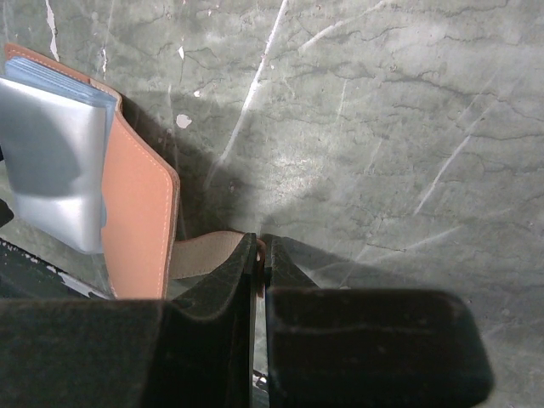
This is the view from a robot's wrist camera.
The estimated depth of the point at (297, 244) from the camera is 14.7 cm.
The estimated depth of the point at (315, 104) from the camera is 12.2 cm.
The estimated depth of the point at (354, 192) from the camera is 12.7 cm.
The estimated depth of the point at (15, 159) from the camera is 18.0 cm.
